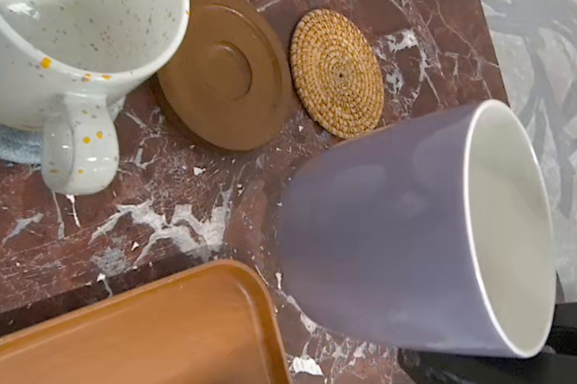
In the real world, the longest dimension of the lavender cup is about 11.7 centimeters.
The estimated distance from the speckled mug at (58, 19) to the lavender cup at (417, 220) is 22.3 centimeters.
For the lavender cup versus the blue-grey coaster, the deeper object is the blue-grey coaster.
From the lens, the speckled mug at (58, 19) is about 29.0 centimeters away.
